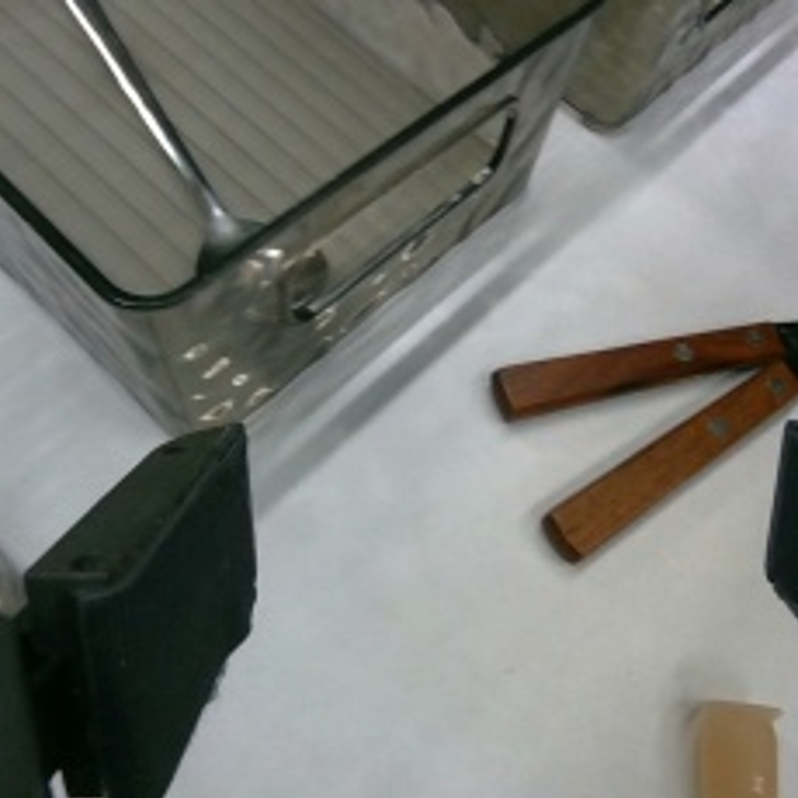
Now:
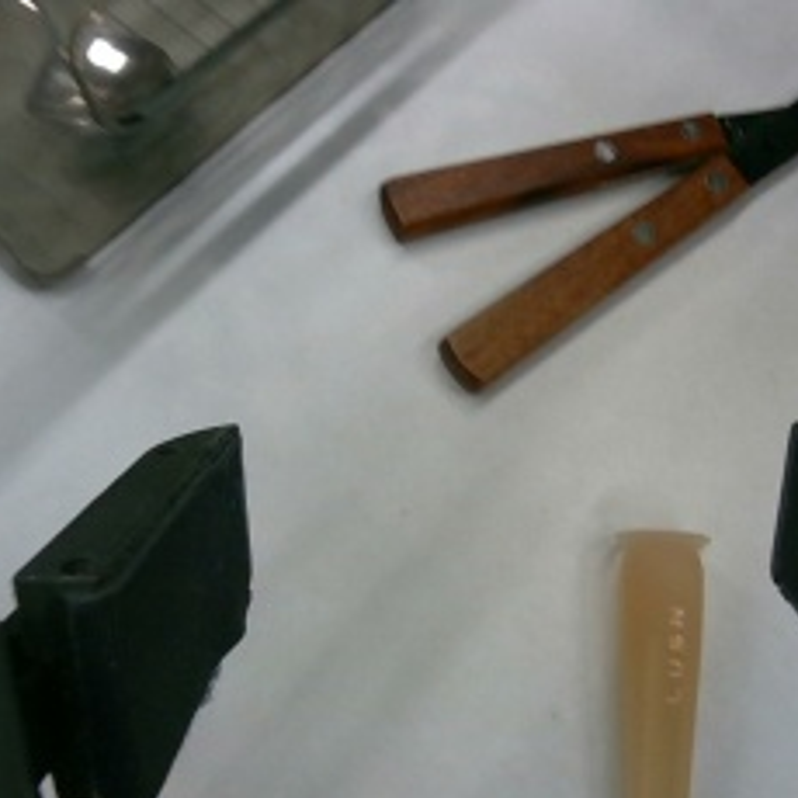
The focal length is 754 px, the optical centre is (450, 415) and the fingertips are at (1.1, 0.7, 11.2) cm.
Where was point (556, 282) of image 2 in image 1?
[644, 468]
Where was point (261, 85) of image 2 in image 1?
[393, 274]
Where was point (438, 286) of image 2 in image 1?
[540, 463]
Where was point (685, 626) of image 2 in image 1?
[764, 793]
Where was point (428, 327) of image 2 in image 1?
[531, 500]
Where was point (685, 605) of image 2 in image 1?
[763, 773]
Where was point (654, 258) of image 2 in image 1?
[724, 448]
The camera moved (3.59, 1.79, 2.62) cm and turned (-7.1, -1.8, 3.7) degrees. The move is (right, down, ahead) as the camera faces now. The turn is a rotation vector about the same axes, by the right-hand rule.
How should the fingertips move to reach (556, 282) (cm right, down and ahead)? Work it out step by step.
Match in image 1: (644, 468)
Lens distortion: small
Without the rotation = (644, 468) rotated by (7.1, 1.8, -3.7) degrees = (670, 361)
Parallax in x = 670 - 556 = 114 px
Pixels from centre = 670 - 450 = 220 px
Depth = (focal length * move right - pixels from centre * move ahead) / parallax = (754 * 3.59 - 220 * 2.62) / 114 = (2706.86 - 576.4) / 114 = 2130.46 / 114 = 18.7 cm
Right of the camera = (x - centre x) * depth / focal length = (556 - 450) * 18.7 / 754 = 2.6 cm
Down from the camera = (y - centre y) * depth / focal length = (282 - 415) * 18.7 / 754 = -3.3 cm
Offset = (right, down, depth) - fingertips = (2.6, -3.3, 18.7) - (1.1, 0.7, 11.2) = (1.5, -4.0, 7.5) cm
Would the fingertips close on that exact spot? no
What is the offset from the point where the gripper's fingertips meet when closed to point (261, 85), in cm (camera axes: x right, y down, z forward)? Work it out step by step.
Match in image 1: (393, 274)
Lens distortion: small
Without the rotation = (393, 274) rotated by (7.1, 1.8, -3.7) degrees = (403, 178)
Parallax in x = 403 - 261 = 142 px
Pixels from centre = 403 - 450 = -47 px
Depth = (focal length * move right - pixels from centre * move ahead) / parallax = (754 * 3.59 - (-47) * 2.62) / 142 = (2706.86 - (-123.14)) / 142 = 2830 / 142 = 19.9 cm
Right of the camera = (x - centre x) * depth / focal length = (261 - 450) * 19.9 / 754 = -5.0 cm
Down from the camera = (y - centre y) * depth / focal length = (85 - 415) * 19.9 / 754 = -8.7 cm
Offset = (right, down, depth) - fingertips = (-5.0, -8.7, 19.9) - (1.1, 0.7, 11.2) = (-6.1, -9.4, 8.7) cm
Would the fingertips close on that exact spot? no
